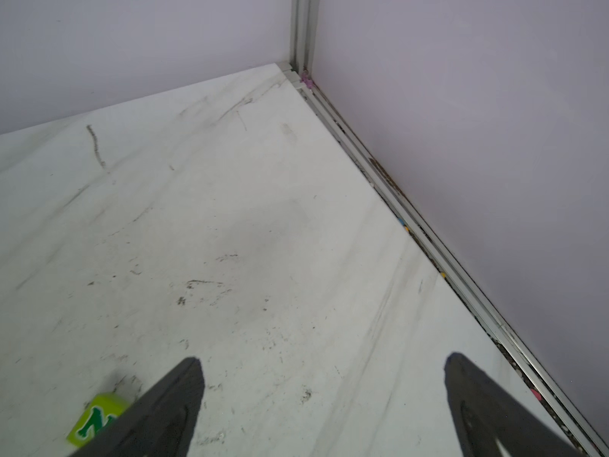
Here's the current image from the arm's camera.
### How far into the scene is the spot at pixel x=528, y=202, counting from the camera? Use a full sentence.
Measured from the camera, the spot at pixel x=528, y=202 is 25.0 cm away.

### Compute the depth of the spot at pixel x=517, y=297 in camera coordinates. Use a full sentence.
Relative to the camera, the spot at pixel x=517, y=297 sits at a depth of 29.9 cm.

### Is the camera more than 14 cm away from the spot at pixel x=428, y=35? True or false?
true

### Work out which of the spot at pixel x=524, y=243 and the spot at pixel x=155, y=127 is closer to the camera. Use a full sentence.
In the comparison between the spot at pixel x=524, y=243 and the spot at pixel x=155, y=127, the closer to the camera is the spot at pixel x=524, y=243.

### From the camera, how far is the spot at pixel x=265, y=150? Use a full sentence.
Seen from the camera, the spot at pixel x=265, y=150 lies at a depth of 35.1 cm.

